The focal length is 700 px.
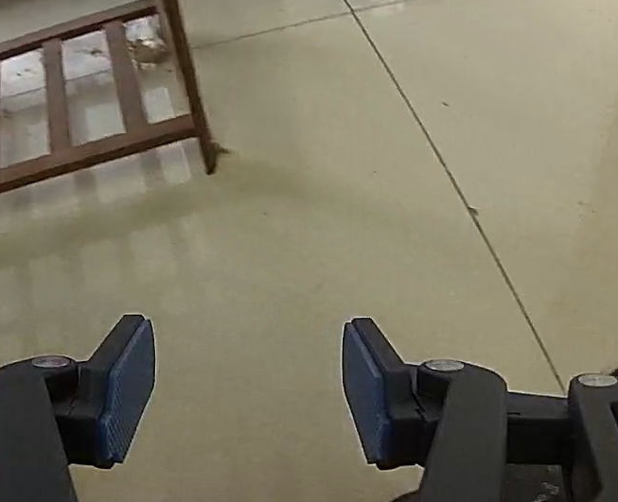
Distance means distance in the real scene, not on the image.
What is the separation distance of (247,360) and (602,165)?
0.352 m

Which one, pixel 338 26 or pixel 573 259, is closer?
pixel 573 259

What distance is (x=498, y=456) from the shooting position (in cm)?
7.8

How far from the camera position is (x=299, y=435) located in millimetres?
465

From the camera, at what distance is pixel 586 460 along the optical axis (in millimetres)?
78

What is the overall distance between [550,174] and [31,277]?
451 millimetres

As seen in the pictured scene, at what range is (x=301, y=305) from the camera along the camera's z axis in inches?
20.83

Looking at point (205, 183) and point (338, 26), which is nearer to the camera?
point (205, 183)

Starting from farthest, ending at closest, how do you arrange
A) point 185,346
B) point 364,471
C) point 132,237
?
point 132,237, point 185,346, point 364,471

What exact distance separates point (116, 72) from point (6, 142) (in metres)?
0.134

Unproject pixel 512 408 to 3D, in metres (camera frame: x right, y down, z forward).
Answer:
(0.028, 0.022, 0.095)

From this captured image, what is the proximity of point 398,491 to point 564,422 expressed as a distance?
0.369 meters

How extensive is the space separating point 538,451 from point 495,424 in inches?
0.53

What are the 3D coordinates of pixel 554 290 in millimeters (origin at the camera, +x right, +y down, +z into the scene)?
(187, 33, 517)

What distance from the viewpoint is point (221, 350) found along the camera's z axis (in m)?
0.509

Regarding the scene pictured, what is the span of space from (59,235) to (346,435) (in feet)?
0.999

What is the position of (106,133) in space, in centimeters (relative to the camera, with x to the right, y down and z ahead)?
(-18.9, -10.8, 63.4)

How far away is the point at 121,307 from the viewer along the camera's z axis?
53.8 centimetres

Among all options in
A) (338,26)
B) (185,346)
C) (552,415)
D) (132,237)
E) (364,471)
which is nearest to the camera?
(552,415)

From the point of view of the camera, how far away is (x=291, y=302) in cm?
53.1

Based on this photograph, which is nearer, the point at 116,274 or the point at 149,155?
the point at 116,274

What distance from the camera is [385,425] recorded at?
0.322 ft

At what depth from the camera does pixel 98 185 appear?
2.039ft
